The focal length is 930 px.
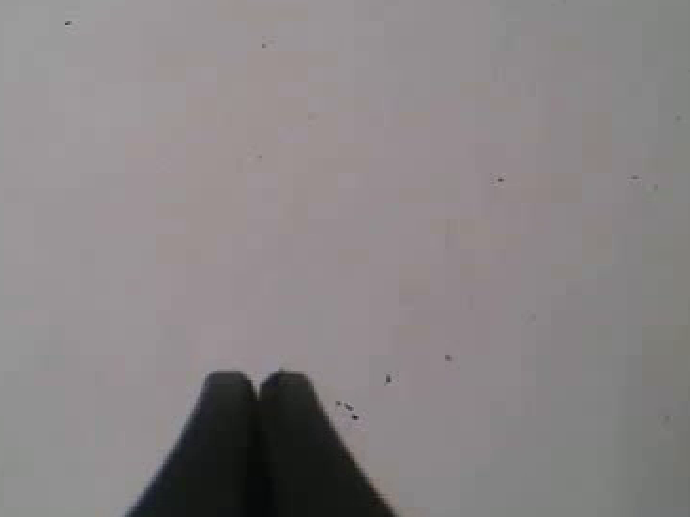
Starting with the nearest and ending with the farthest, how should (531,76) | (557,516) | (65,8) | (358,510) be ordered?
1. (358,510)
2. (557,516)
3. (531,76)
4. (65,8)

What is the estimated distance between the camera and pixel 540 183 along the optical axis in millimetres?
334

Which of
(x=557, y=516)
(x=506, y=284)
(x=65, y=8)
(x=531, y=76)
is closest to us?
(x=557, y=516)

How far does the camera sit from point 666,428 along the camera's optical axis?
29.1 cm

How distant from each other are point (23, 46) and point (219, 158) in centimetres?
11.4

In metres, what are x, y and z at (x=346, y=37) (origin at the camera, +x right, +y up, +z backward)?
(0.001, 0.089, -0.375)

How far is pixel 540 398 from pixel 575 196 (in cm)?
7.4

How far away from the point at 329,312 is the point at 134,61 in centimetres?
14.5

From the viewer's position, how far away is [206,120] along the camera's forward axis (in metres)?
0.363

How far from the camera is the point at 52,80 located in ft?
1.250

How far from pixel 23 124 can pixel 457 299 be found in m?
0.190

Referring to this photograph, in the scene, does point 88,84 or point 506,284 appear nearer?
point 506,284

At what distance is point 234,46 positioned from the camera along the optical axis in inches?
14.93

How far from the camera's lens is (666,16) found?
36.2 cm

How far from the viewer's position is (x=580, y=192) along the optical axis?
0.330 meters

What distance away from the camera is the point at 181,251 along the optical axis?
335 mm

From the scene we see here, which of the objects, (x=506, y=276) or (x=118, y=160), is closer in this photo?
(x=506, y=276)

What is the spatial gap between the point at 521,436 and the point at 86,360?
5.69 inches

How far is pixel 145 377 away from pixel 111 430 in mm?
20

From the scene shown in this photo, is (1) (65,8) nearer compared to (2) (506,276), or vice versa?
(2) (506,276)

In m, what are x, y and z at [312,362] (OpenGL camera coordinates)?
(-0.011, -0.034, -0.310)

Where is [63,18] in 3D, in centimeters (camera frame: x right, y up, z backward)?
(-12.4, 10.6, -39.8)

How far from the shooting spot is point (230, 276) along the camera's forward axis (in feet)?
1.077
